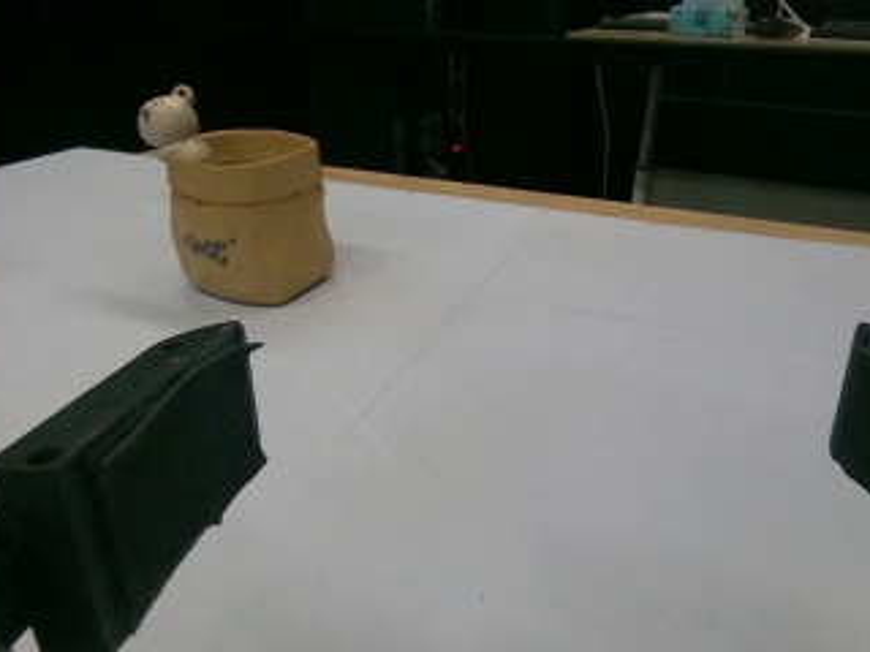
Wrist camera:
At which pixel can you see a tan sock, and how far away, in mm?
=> No tan sock in view.
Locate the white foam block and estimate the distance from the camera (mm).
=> Can't see any white foam block.
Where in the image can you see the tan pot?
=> (251, 215)
